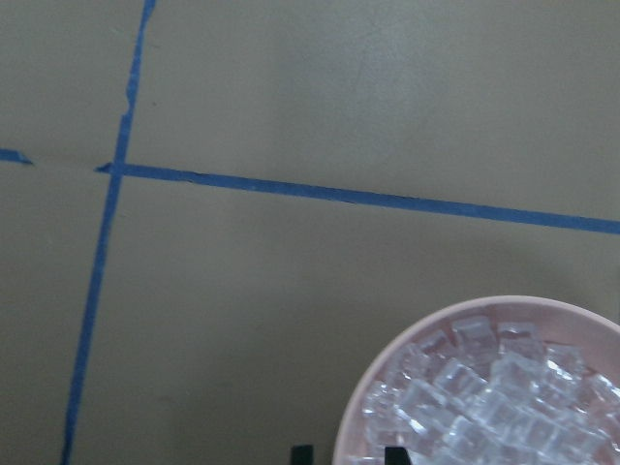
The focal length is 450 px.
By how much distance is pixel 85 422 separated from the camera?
34.4 cm

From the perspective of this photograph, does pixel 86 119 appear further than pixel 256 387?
Yes

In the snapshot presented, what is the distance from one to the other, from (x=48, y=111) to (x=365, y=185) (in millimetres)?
274

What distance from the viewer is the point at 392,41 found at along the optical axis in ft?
1.216

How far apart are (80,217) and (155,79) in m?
0.130

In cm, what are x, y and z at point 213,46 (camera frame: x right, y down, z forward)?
(-8.2, -15.5, 37.8)

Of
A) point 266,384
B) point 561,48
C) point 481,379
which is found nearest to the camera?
point 481,379

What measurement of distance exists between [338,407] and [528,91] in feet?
0.950

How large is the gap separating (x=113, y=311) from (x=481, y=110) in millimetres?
334

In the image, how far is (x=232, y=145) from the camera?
0.366 meters

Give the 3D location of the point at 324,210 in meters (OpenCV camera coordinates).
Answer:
(0.010, -0.016, 0.356)

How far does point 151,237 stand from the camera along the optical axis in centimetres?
36.0

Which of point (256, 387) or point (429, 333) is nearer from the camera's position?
point (429, 333)

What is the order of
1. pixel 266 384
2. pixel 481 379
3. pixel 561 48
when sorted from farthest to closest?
pixel 561 48, pixel 266 384, pixel 481 379

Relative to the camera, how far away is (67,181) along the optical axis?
1.213ft

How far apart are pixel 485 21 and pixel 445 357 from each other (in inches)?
10.76

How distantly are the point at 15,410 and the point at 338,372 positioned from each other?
9.98 inches

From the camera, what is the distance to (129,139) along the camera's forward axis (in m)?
0.371

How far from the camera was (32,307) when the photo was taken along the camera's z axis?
1.174 ft

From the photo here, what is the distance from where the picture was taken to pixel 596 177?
0.348 m

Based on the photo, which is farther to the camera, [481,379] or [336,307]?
[336,307]

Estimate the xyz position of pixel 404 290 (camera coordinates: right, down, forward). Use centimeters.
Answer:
(7.2, 4.5, 34.4)

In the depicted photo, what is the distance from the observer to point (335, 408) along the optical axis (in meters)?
0.335
